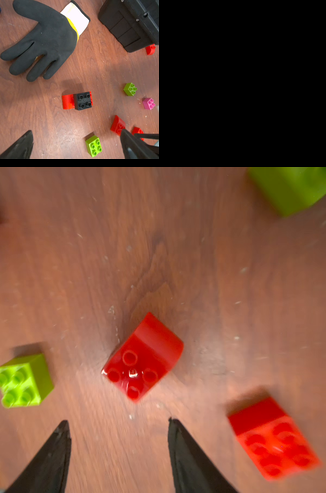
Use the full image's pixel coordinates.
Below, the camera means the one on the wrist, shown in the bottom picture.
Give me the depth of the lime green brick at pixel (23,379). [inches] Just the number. 4.6
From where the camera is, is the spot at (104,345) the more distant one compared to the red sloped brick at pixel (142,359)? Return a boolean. True
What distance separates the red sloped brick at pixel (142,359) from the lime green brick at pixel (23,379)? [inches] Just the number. 3.6
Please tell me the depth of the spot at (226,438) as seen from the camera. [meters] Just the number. 0.153
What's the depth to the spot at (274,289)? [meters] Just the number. 0.129
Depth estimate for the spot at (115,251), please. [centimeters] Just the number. 11.9
